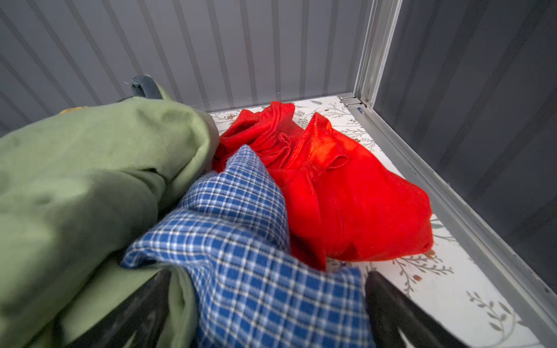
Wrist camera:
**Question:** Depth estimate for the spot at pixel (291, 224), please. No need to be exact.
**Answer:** 13 cm.

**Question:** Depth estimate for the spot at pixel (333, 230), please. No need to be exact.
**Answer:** 15 cm.

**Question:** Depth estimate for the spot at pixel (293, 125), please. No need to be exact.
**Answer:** 33 cm.

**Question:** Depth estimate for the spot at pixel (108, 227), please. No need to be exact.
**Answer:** 8 cm.

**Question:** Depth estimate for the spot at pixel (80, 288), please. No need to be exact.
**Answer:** 8 cm.

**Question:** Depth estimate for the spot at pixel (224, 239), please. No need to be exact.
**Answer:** 7 cm.

